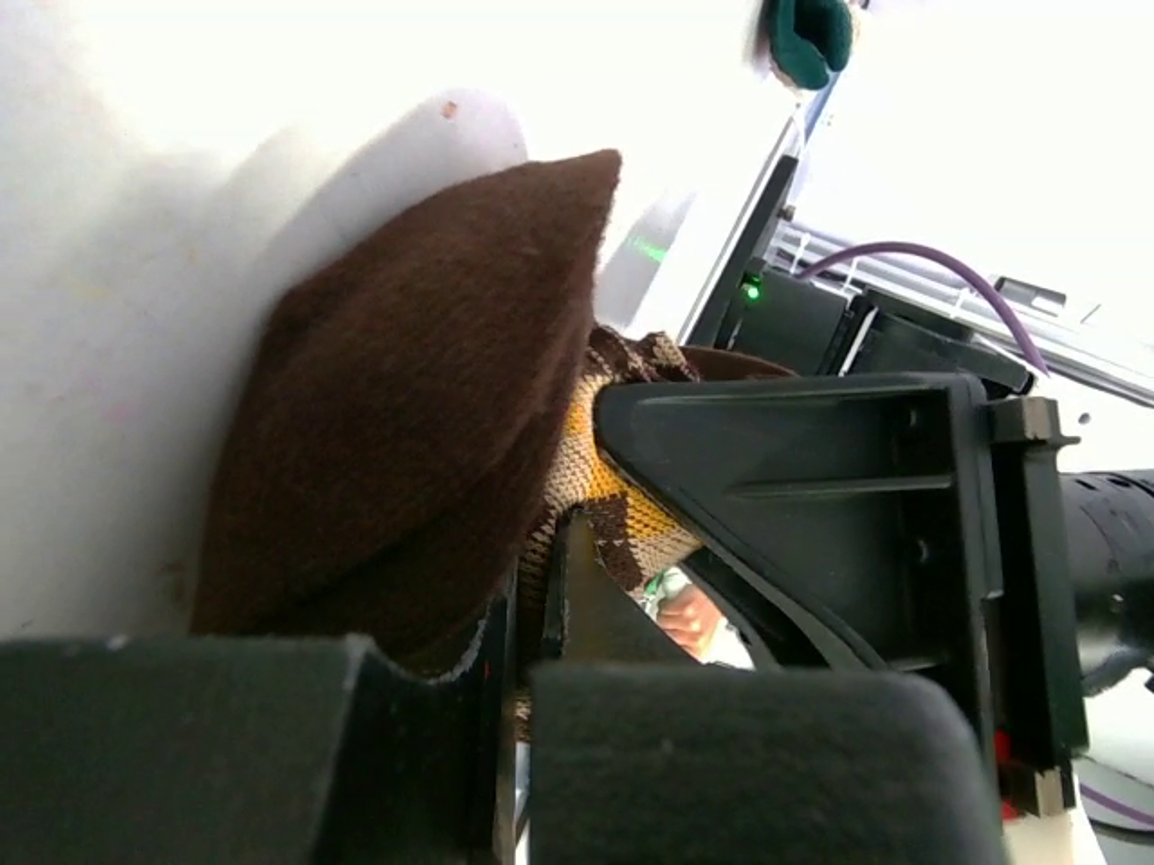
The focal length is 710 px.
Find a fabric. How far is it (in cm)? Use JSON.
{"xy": [390, 446], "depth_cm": 7.3}
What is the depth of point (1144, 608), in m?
0.171
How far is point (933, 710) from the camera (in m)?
0.032
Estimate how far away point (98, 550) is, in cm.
6.2
